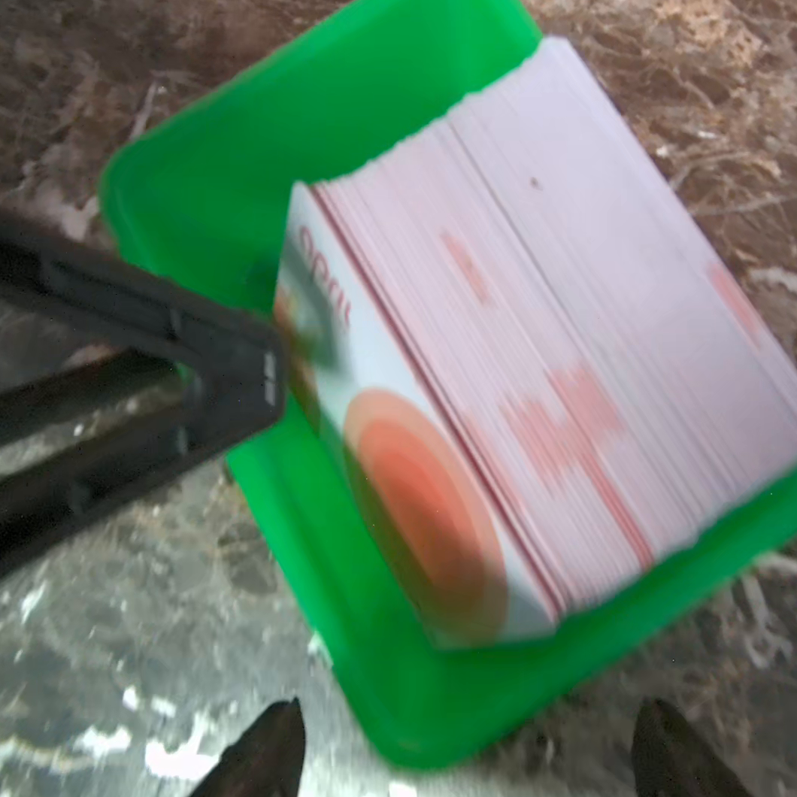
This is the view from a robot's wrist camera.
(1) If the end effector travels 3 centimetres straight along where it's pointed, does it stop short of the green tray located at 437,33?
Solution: yes
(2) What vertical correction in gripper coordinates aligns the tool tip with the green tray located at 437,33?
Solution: 11.2 centimetres up
